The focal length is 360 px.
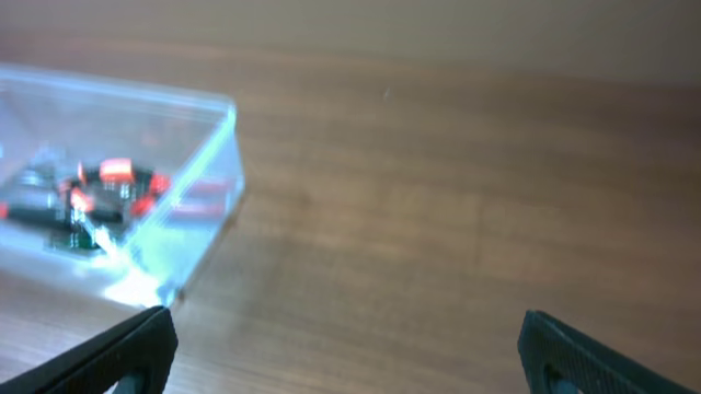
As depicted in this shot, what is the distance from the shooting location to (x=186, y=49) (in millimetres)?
632

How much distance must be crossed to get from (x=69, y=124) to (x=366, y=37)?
43.2 centimetres

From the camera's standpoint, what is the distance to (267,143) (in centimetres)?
44.8

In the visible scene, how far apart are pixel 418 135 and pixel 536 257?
0.669 feet

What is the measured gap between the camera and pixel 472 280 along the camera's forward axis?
1.031 ft

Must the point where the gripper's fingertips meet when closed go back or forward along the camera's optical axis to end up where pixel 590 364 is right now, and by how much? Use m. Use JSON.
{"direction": "back", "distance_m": 0.027}

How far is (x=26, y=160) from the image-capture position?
1.405 ft

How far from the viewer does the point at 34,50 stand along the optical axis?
25.22 inches

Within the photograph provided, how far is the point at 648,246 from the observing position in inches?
13.24

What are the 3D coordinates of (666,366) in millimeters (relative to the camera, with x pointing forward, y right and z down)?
(264, 239, 127)

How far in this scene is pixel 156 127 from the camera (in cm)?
37.8

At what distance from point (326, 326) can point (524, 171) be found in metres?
0.286

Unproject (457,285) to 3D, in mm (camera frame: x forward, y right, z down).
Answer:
(312, 97, 79)

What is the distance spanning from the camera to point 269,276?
0.320 meters

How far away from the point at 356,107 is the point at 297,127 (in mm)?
91

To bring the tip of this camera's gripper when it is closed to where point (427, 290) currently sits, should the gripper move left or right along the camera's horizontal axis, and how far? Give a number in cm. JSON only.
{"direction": "right", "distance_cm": 7.0}

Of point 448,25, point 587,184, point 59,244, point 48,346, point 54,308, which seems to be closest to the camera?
point 48,346

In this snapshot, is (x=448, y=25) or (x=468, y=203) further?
(x=448, y=25)

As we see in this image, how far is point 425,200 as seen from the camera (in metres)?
0.379

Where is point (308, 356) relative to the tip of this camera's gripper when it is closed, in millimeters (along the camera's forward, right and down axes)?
(178, -30, 89)

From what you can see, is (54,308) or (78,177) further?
(78,177)

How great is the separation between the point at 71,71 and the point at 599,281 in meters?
0.787

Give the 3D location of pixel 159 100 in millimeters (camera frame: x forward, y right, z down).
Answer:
(349, -186, -95)

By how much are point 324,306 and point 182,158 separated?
24.5 cm

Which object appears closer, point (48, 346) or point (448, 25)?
point (48, 346)

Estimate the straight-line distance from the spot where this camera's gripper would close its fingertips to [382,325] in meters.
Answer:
0.208

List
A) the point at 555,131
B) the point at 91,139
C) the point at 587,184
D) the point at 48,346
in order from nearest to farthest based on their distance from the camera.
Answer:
the point at 48,346 → the point at 587,184 → the point at 91,139 → the point at 555,131
